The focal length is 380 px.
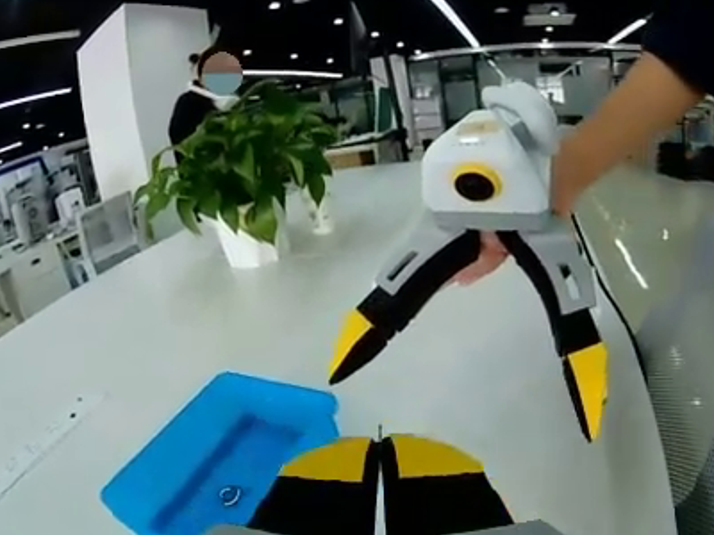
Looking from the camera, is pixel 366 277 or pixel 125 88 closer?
pixel 366 277

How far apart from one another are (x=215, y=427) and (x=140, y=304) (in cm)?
46.8

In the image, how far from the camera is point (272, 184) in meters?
0.609

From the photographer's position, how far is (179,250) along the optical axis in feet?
3.168

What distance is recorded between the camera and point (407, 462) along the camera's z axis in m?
0.091

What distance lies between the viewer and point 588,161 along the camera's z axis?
9.62 inches

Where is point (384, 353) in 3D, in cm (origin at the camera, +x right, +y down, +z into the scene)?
(2.9, 9.1, 39.0)

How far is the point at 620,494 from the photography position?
0.172 metres

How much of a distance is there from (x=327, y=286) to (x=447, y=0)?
4945 millimetres

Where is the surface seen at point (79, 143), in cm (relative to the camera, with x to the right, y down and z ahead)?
(-431.0, -189.0, 442.7)

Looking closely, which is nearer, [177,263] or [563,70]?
[177,263]

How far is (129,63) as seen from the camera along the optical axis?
93.69 inches

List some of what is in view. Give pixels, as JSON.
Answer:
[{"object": "potted plant", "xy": [245, 177]}]

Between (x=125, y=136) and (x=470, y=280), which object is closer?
(x=470, y=280)

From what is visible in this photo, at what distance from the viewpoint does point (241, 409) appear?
0.316 meters

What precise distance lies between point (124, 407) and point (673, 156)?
5.570m

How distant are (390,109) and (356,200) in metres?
1.025

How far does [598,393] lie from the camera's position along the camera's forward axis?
0.159 m
